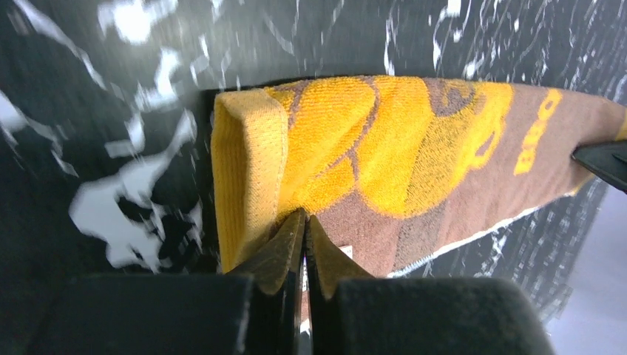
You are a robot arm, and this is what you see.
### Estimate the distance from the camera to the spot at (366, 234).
7.0 inches.

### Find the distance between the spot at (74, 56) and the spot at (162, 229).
2.4 inches.

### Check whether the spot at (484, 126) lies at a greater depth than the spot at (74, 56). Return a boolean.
True

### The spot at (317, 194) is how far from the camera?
5.7 inches.

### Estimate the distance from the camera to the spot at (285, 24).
4.6 inches.

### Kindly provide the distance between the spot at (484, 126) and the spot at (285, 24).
6.4 inches.

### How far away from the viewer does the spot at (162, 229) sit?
4.5 inches.

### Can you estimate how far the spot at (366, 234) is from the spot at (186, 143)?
4.3 inches.

